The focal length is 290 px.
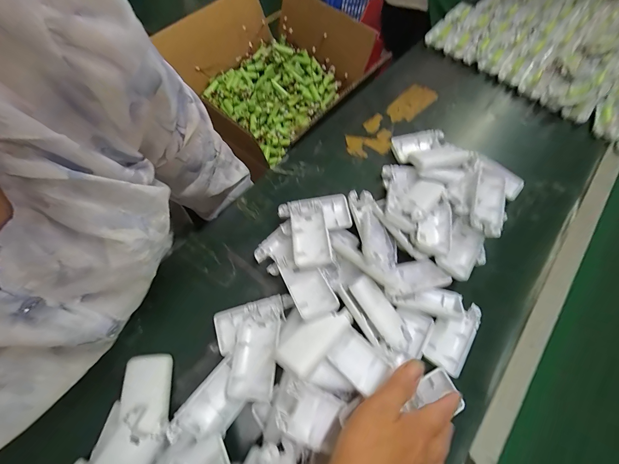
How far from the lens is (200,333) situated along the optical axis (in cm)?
35.1

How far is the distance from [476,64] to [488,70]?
0.090 ft

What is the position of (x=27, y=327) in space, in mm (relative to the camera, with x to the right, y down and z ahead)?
(-194, 66, 198)

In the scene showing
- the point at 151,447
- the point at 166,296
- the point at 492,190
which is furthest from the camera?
the point at 492,190

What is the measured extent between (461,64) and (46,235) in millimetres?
735

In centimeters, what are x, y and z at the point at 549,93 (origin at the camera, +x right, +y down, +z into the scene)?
(46.5, -26.8, 55.7)

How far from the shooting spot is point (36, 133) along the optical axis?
15.4cm

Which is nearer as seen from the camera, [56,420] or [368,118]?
[56,420]

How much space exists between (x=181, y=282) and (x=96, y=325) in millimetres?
134

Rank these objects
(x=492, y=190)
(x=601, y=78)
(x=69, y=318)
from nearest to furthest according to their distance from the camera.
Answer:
(x=69, y=318) → (x=492, y=190) → (x=601, y=78)

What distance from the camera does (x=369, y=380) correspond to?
0.989 ft

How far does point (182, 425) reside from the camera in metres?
0.276

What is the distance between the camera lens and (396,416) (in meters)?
0.233

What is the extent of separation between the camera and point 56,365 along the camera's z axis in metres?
0.224

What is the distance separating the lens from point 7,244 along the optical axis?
0.185 m

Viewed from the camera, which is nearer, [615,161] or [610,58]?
[615,161]

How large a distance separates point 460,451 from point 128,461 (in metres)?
0.343

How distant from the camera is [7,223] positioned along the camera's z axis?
0.603ft

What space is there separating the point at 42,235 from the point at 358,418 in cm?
26.4

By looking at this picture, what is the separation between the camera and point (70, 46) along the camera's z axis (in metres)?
0.144

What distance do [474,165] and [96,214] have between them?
520 millimetres

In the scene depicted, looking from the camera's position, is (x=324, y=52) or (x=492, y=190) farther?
(x=324, y=52)

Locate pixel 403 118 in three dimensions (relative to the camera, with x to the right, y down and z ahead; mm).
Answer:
(171, -207, 523)
